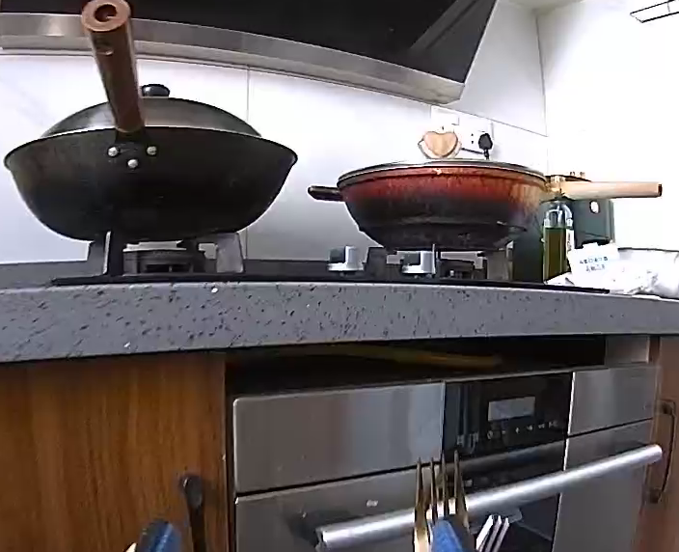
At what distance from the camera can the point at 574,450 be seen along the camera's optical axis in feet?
2.055

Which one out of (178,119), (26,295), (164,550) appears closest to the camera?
(164,550)

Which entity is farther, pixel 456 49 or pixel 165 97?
pixel 456 49

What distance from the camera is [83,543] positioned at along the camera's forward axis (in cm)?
35.8

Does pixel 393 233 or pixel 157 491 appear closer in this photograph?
pixel 157 491

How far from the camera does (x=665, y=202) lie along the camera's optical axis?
1.136m

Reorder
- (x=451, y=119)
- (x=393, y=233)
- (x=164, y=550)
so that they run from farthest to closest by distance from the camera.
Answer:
(x=451, y=119), (x=393, y=233), (x=164, y=550)

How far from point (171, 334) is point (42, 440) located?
0.115 metres

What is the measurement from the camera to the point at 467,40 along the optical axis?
3.725ft

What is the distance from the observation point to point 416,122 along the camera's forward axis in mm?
1225

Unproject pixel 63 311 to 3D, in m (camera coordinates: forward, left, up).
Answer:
(0.335, 0.168, -0.017)

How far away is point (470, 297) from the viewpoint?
49.9 centimetres

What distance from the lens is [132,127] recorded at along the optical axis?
50.4 centimetres

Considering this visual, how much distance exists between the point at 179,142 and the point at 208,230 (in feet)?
0.441

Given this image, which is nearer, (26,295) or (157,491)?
(26,295)

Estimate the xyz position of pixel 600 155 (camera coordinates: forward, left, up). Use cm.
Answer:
(129.0, -60.9, 30.2)

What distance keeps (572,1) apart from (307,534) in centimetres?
142.3

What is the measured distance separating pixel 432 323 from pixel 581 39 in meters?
1.180

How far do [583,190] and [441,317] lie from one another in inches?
21.36

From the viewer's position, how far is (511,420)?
57.0cm

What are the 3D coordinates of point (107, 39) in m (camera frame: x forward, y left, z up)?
(0.361, 0.152, 0.168)

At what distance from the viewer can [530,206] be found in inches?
33.43

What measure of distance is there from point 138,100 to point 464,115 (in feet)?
3.153
